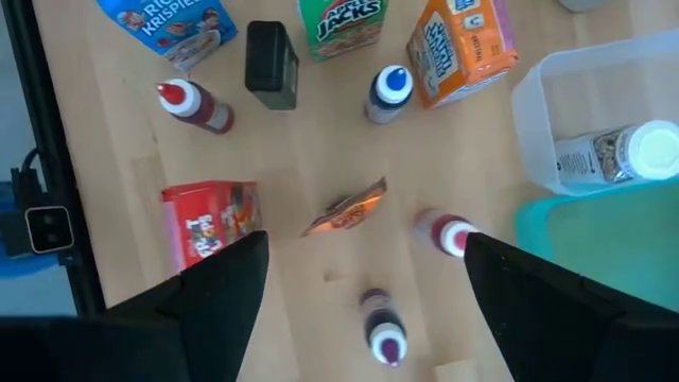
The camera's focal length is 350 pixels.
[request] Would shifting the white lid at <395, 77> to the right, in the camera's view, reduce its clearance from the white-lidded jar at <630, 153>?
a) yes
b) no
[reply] a
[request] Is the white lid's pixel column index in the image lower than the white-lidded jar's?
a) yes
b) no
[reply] a
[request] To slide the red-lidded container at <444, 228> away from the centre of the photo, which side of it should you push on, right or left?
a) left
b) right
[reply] a
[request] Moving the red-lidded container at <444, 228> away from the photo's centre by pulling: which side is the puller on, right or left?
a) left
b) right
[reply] b
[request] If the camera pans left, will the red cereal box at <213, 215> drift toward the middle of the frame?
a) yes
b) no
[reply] a
